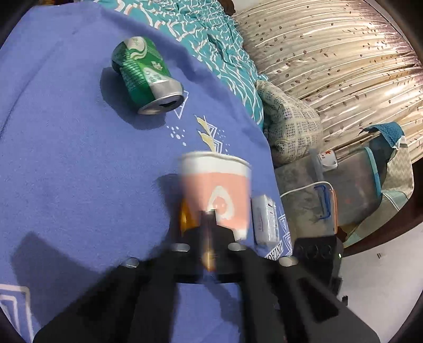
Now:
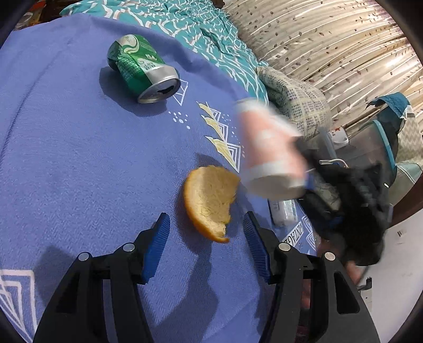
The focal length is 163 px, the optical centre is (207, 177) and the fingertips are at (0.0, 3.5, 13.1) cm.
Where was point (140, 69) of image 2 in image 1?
[145, 80]
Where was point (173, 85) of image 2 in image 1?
[176, 100]
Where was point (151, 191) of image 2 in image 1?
[144, 211]
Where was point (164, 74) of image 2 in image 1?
[169, 89]
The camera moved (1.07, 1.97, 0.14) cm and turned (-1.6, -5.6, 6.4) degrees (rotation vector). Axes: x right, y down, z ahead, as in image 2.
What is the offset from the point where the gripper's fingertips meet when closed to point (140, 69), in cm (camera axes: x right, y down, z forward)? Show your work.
Match in image 1: (145, 80)
Lens distortion: too large to triangulate
Depth by eye ≈ 12.5 cm
Right of the camera ≈ -6.6 cm
Down from the camera ≈ -10.8 cm
Offset = (right, down, depth) - fingertips = (-6.6, -10.8, 12.5) - (0.0, 3.5, 13.1) = (-6.6, -14.3, -0.6) cm
If I closed now, would that point be between the fingertips? no
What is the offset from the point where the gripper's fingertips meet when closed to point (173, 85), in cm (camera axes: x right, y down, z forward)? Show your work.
Match in image 1: (176, 100)
Lens distortion: too large to triangulate
Depth by eye ≈ 16.8 cm
Right of the camera ≈ -4.0 cm
Down from the camera ≈ -10.9 cm
Offset = (right, down, depth) - fingertips = (-4.0, -10.9, 16.8) - (0.0, 3.5, 13.1) = (-4.0, -14.4, 3.7) cm
If I closed now, would that point be between the fingertips? no
